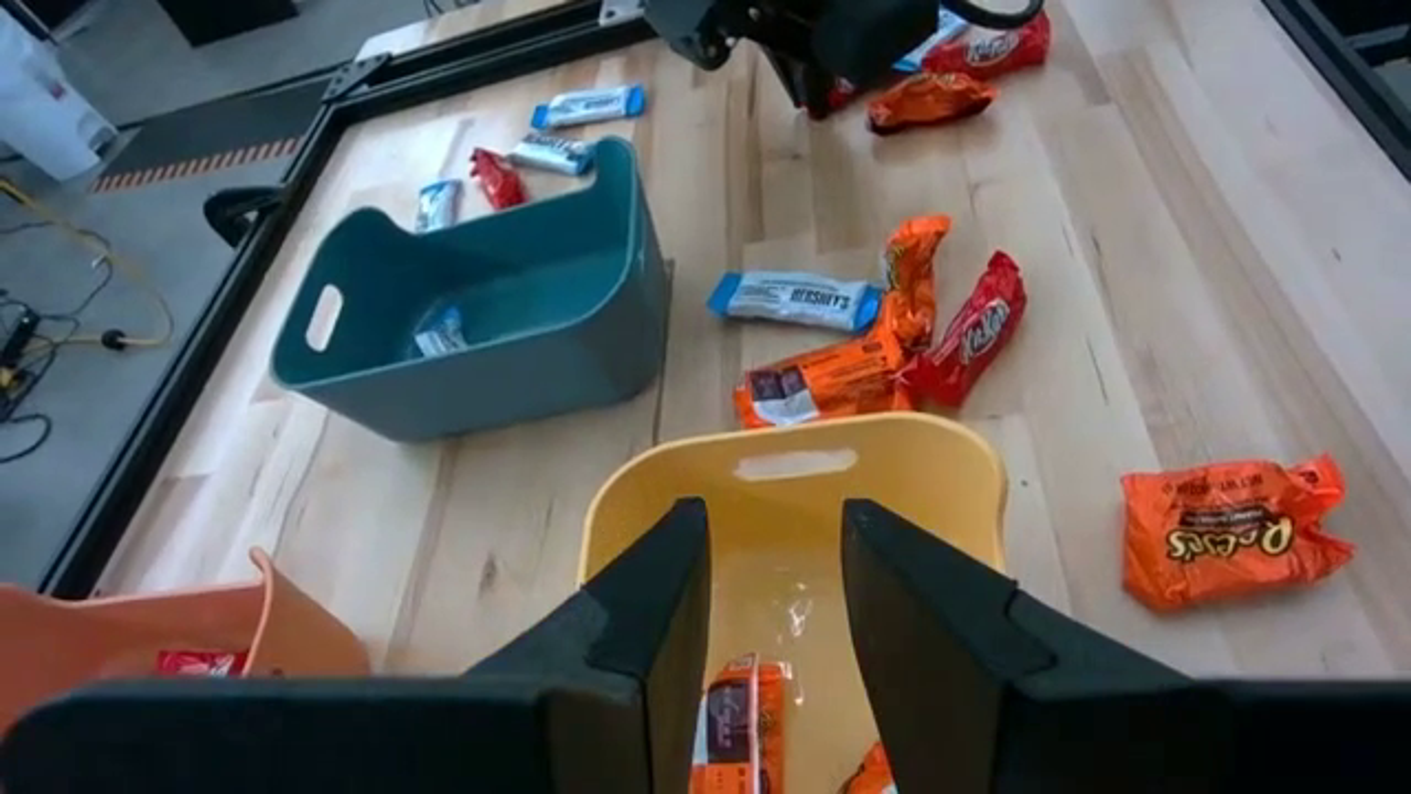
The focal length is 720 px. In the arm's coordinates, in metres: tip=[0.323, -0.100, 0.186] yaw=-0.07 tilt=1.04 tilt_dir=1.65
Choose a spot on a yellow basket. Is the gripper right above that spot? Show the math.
Yellow basket: pixel (770, 451)
Spot straight below the gripper: (872, 777)
Error right in the image ≈ -0.019 m
Error up in the image ≈ 0.097 m
Image right, in the arm's axes = (cos(yaw), sin(yaw)) = (cos(-0.07), sin(-0.07)) = (0.998, -0.070)
Image up, in the arm's axes = (-sin(yaw), cos(yaw)) = (0.070, 0.998)
Move = error right · image right + error up · image up = -0.019 · (0.998, -0.070) + 0.097 · (0.070, 0.998) = (-0.012, 0.098) m
Goal = tip + move = (0.323, -0.100) + (-0.012, 0.098) = (0.311, -0.002) m
Distance to move = √((-0.012)² + 0.098²) = 0.099 m
Lined up (within 0.02 m)? 0.099 ≥ 0.02, so no
